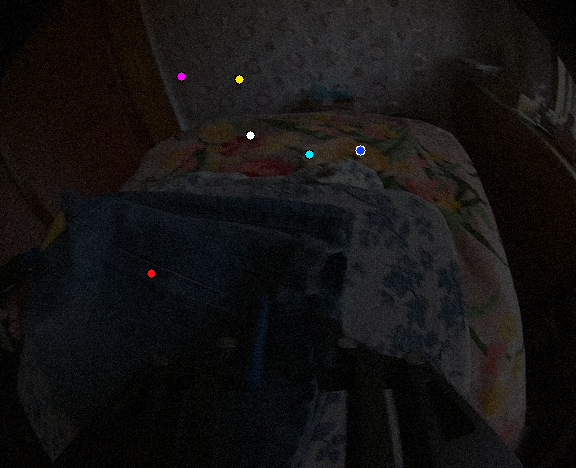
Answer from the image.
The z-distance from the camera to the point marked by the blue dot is 25 inches.
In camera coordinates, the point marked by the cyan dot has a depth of 26 inches.
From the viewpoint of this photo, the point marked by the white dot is 32 inches away.
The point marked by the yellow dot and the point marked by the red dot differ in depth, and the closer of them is the point marked by the red dot.
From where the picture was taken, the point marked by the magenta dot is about 55 inches away.
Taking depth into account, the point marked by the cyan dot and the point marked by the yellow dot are 55 inches apart.
